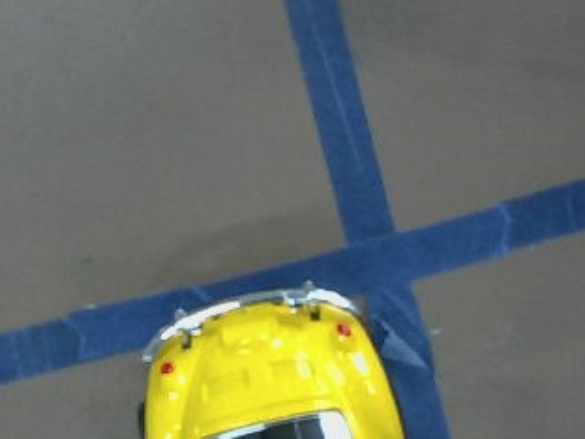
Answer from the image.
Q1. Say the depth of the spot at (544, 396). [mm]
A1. 178 mm

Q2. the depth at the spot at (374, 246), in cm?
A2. 17.4 cm

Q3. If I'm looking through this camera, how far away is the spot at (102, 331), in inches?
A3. 6.8 in

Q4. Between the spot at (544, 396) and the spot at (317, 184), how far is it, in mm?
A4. 64 mm

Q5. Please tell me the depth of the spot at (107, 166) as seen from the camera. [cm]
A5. 16.9 cm

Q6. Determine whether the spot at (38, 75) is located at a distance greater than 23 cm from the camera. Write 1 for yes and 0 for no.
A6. 0

